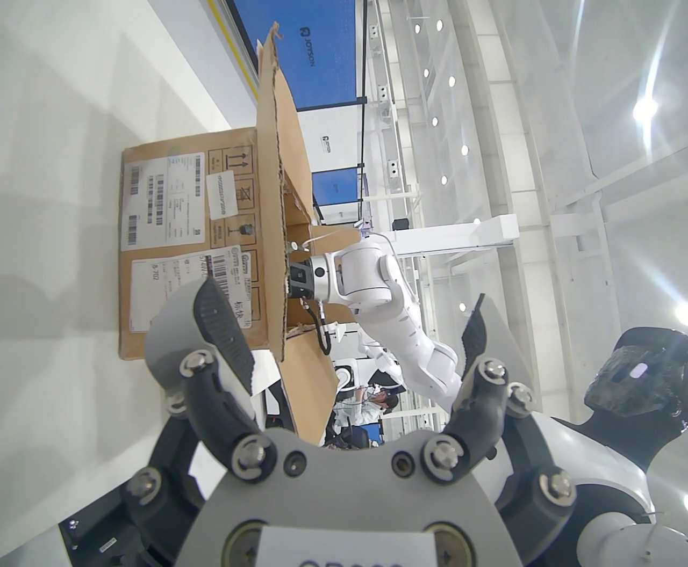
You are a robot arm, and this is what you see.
1. What's the distance to point (602, 353) from the camera position?
It's roughly 388.0 centimeters from the lens.
2. How much distance separates the camera from point (150, 220)?
Point (150, 220) sits about 26.4 centimeters away.
3. How far is point (410, 92) to point (150, 220)?
Just about 767.4 centimeters.
4. Which is the closer of the two, point (414, 367) or point (239, 169)?
Point (239, 169) is the nearer one.
